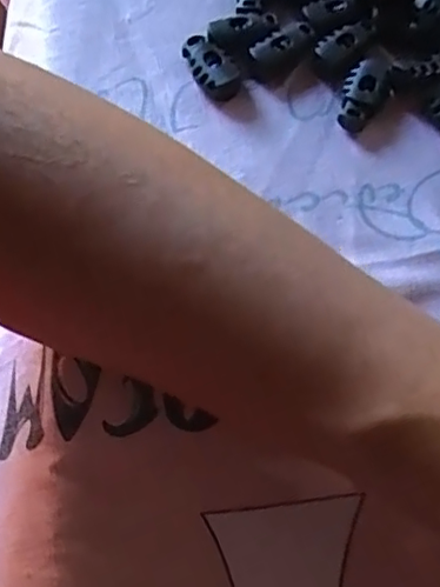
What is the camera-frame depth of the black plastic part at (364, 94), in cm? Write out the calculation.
Opposite edges: (388, 61), (340, 125)
True size across the line of sight ≈ 3.1 cm
Size in the image = √((388 − 340)² + (125 − 61)²) = 80 px
Focal length ≈ 670 px
Distance from the camera = focal length × true size / size in the image = 670 × 3.1 / 80 = 26.0 cm
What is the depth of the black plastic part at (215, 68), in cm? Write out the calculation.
Opposite edges: (184, 42), (236, 94)
True size across the line of sight ≈ 2.9 cm
Size in the image = √((236 − 184)² + (94 − 42)²) = 74 px
Distance from the camera = focal length × true size / size in the image = 670 × 2.9 / 74 = 26.3 cm
